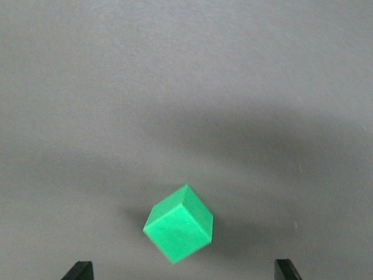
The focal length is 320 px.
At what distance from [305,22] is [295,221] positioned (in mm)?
140

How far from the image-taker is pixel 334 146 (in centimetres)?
21.6

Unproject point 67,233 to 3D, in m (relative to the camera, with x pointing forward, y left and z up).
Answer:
(0.260, 0.098, -0.077)

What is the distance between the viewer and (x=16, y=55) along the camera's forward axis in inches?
8.83

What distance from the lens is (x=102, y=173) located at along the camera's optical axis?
0.244 meters

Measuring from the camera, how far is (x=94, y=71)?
226 millimetres

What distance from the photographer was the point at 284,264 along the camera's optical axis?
0.442ft

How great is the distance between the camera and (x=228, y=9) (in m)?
0.204

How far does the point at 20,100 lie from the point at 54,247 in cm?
12.3

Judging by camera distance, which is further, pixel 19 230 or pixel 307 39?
pixel 19 230

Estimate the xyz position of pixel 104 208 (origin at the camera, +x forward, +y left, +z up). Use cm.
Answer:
(25.1, 6.5, -5.5)

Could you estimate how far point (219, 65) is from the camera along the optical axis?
0.215 m

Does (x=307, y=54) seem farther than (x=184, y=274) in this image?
No

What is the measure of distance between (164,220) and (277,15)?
151 millimetres

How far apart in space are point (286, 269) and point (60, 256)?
0.208 metres

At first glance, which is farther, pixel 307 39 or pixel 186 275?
pixel 186 275

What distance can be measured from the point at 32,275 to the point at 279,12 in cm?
28.3

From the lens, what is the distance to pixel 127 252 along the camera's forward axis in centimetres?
25.6

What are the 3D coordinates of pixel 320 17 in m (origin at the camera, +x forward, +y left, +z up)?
(0.196, -0.084, 0.076)

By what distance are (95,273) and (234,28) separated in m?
0.223

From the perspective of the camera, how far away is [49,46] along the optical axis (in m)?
0.221
